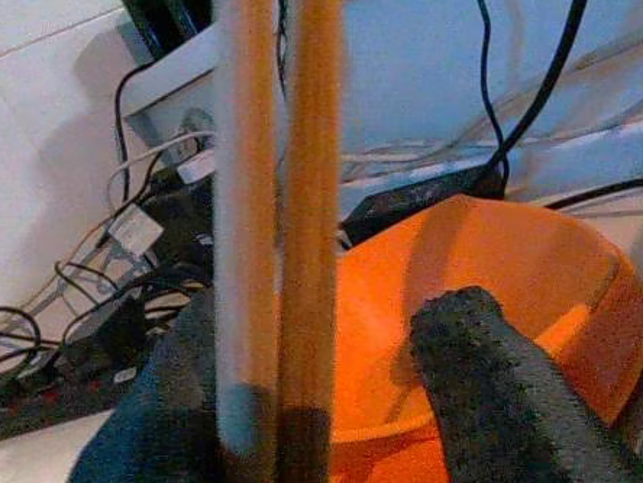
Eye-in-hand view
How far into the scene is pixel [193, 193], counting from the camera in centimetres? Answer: I'd estimate 61.6 cm.
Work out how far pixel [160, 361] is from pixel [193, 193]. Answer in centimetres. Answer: Looks like 55.9 cm.
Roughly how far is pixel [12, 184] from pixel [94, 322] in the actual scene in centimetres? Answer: I'd say 31.2 cm.
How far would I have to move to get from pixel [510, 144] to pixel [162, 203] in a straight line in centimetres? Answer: Close to 38.7 cm.
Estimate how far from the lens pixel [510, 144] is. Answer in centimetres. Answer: Maybe 39.2 cm.
